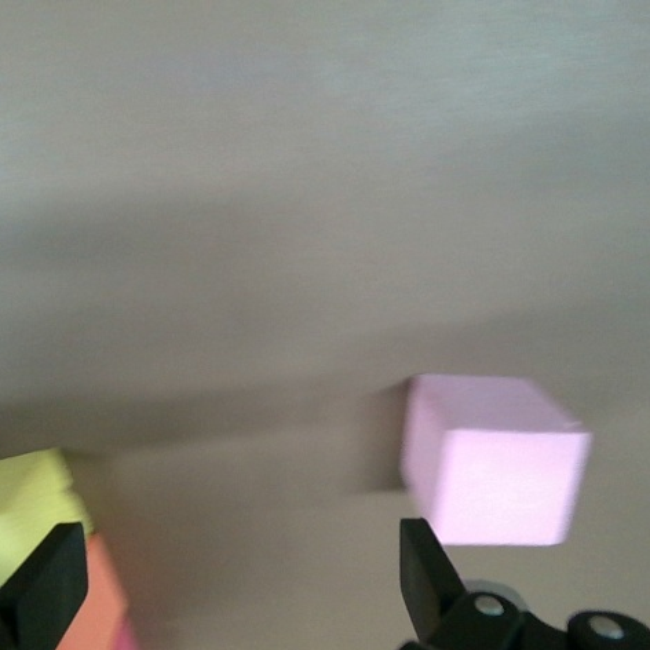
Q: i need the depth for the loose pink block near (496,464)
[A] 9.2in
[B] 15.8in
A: [A]
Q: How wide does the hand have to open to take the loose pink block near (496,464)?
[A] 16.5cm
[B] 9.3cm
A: [B]
